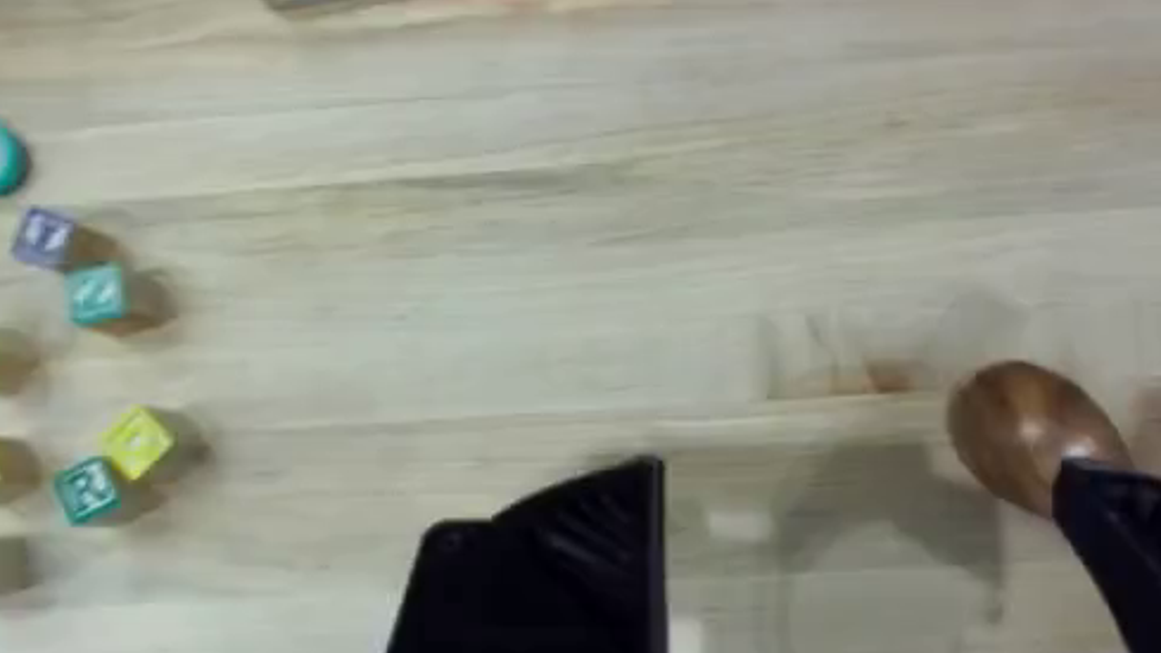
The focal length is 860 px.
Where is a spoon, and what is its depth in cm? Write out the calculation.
Pixel: (1029, 435)
Edge pixels: (972, 474), (1088, 396)
Size in the image = √((1088 - 972)² + (474 - 396)²) = 140 px
True size ≈ 7.0 cm
Depth = focal length · true size / size in the image = 860 · 7.0 / 140 = 43.0 cm
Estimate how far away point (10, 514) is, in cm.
48.9
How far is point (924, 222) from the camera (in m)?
0.471
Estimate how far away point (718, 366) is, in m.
0.470
